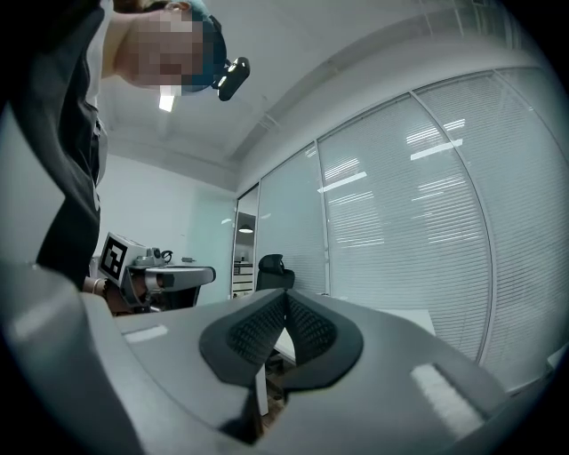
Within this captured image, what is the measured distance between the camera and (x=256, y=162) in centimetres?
232.7

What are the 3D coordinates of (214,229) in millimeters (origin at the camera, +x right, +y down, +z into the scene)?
(-1342, 82, 2318)

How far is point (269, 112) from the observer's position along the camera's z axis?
1.902m

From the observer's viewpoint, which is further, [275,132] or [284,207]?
[275,132]

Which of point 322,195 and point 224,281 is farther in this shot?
point 224,281

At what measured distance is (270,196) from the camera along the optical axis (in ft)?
5.854

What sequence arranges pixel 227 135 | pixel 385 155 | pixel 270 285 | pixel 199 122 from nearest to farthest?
pixel 385 155, pixel 270 285, pixel 199 122, pixel 227 135

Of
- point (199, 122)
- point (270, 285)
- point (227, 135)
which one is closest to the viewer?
point (270, 285)

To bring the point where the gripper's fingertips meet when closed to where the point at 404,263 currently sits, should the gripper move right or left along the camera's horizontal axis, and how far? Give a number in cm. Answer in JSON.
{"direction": "right", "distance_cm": 71.2}

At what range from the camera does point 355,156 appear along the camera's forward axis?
997mm

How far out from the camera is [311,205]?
125.0 centimetres

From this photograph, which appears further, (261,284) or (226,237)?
(226,237)

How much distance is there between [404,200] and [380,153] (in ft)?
1.369

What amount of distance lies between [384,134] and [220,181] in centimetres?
275.9

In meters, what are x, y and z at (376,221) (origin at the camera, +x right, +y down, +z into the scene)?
(0.607, -0.025, 0.817)

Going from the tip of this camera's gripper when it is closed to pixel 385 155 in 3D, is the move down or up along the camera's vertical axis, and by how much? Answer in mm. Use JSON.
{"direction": "up", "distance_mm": 570}

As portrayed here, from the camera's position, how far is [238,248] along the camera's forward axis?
2567 millimetres

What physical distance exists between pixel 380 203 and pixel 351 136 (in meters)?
0.714

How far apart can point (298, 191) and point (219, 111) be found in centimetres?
208.6

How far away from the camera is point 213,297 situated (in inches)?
81.58

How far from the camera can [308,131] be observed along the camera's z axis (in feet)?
4.717

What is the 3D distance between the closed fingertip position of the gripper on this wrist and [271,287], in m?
1.102

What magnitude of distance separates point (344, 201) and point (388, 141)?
1.964 ft

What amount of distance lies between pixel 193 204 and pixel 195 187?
1.098 feet

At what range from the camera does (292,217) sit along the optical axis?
141.7cm

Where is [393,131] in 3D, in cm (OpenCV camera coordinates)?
(82.9, -73.7, 75.6)

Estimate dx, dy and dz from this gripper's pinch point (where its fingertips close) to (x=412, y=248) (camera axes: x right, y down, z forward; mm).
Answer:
(746, 84, 516)
